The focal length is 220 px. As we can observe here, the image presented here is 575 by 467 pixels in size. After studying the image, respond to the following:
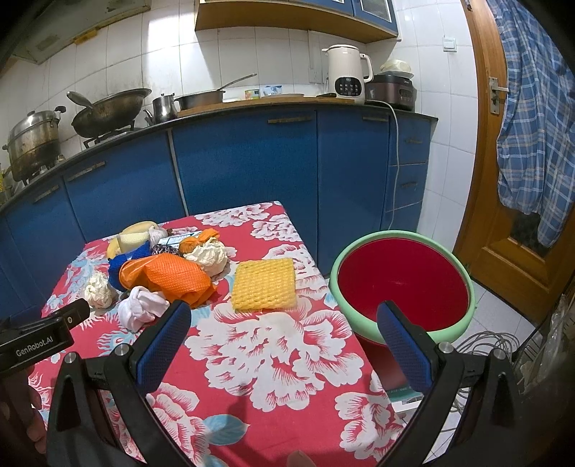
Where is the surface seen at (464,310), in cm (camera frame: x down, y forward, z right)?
(11.1, 24.4, 27.4)

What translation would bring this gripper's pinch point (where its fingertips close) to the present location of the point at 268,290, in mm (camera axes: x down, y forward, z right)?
(26, 126, -22)

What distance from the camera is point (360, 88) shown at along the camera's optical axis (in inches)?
29.81

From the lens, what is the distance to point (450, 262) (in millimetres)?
317

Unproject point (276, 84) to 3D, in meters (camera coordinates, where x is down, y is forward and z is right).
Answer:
(-0.834, 0.988, -0.051)

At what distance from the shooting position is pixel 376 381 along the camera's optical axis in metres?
0.160

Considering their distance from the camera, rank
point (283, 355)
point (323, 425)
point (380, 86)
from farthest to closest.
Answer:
1. point (380, 86)
2. point (283, 355)
3. point (323, 425)

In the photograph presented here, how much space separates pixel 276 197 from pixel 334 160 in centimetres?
26.1

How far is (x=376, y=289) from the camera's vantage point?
1.467 ft

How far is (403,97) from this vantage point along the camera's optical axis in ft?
2.898

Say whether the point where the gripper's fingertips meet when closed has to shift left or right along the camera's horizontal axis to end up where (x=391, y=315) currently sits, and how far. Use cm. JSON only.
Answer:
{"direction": "right", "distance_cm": 4.9}

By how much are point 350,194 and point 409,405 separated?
778mm

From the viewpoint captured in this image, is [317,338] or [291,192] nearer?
[317,338]

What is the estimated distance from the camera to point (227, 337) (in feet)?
0.714

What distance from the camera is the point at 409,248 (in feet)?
1.268

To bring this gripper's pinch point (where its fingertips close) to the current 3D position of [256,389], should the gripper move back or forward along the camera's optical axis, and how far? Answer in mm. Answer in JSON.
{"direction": "forward", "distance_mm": 36}

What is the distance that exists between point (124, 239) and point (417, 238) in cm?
50.4

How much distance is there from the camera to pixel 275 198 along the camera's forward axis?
0.744 m

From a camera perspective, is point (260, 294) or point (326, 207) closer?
point (260, 294)

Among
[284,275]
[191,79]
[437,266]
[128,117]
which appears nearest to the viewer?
[284,275]

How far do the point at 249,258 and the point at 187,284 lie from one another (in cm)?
12.4

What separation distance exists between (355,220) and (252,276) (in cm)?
77.6

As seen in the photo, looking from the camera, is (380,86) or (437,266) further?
(380,86)

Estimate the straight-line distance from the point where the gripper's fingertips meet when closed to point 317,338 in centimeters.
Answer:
11.1

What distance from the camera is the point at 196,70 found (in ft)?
2.597

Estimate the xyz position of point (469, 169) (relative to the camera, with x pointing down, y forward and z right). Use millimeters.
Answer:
(-354, 803, 949)

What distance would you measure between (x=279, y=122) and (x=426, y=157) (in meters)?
0.893
